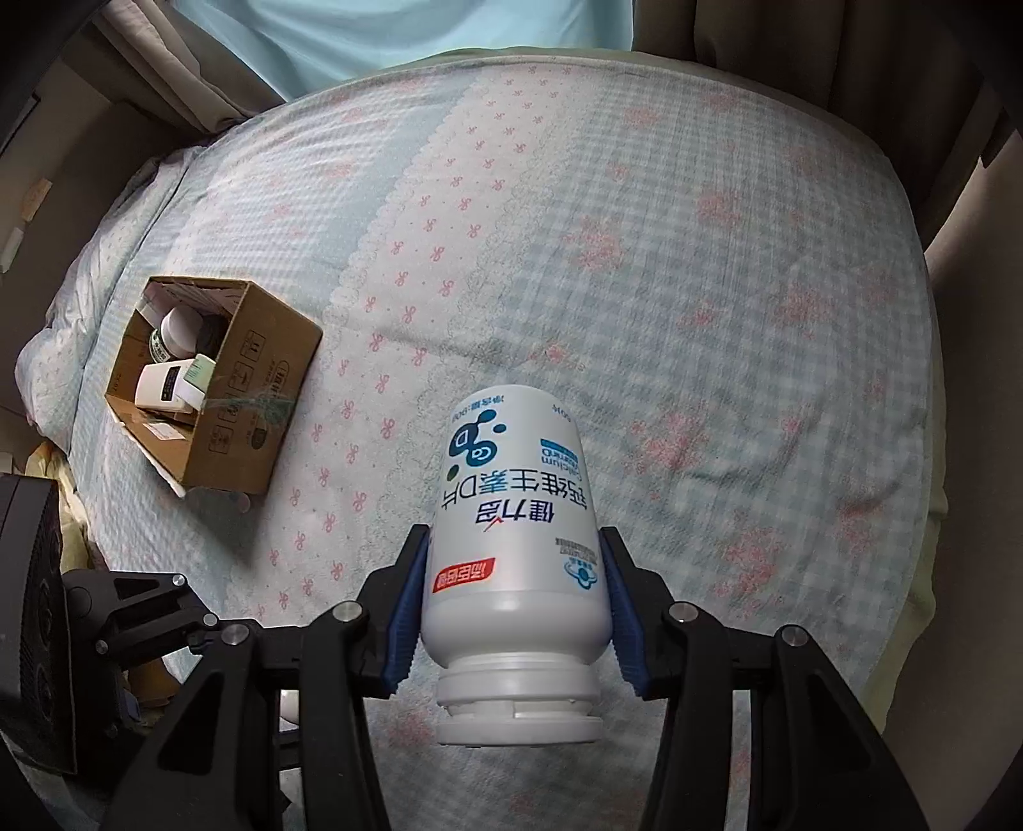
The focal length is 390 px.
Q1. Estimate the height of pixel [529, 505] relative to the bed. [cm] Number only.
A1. 15.8

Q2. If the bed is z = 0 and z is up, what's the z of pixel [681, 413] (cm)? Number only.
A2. 0.0

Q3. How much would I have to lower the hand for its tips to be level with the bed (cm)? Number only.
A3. 12.1

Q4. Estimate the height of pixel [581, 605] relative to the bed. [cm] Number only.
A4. 16.2

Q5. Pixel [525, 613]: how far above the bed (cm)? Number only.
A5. 16.9

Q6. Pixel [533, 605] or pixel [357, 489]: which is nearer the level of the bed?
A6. pixel [357, 489]

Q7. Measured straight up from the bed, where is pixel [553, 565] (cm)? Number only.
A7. 16.3

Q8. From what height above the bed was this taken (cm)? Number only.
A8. 25.2

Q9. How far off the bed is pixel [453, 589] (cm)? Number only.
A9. 16.7

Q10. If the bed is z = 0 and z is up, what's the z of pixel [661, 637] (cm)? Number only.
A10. 16.8

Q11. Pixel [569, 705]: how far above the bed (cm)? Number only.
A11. 16.9

